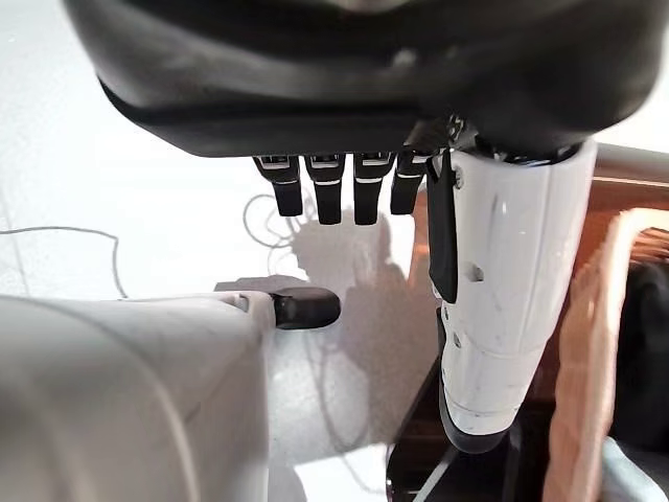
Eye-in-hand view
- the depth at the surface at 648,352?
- 15.6 centimetres
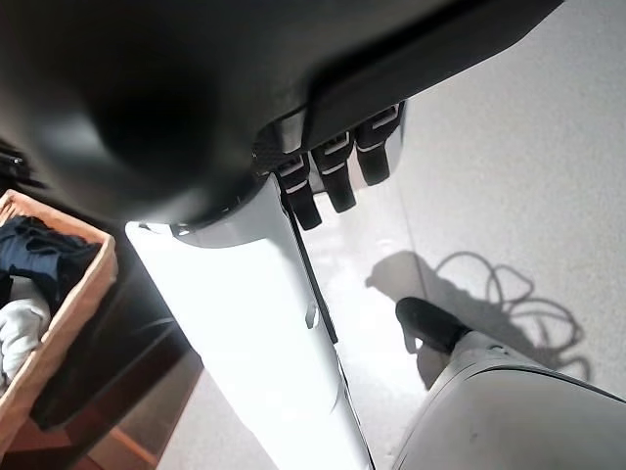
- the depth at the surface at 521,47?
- 55.6 centimetres
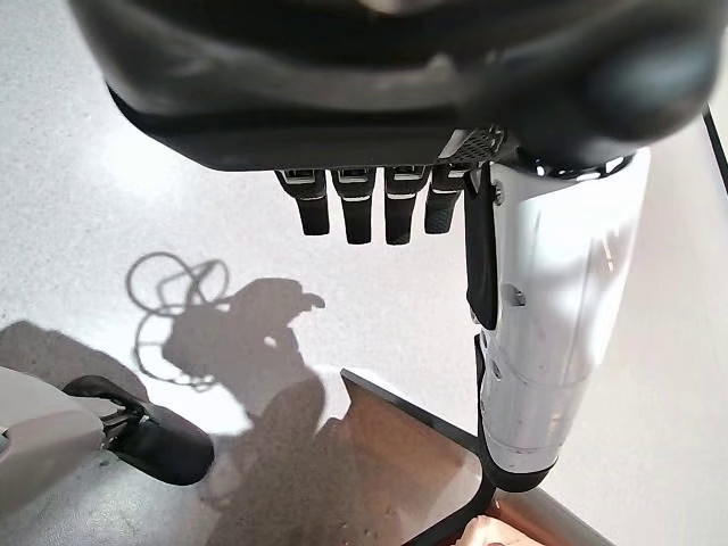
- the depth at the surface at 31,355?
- 39.8 centimetres
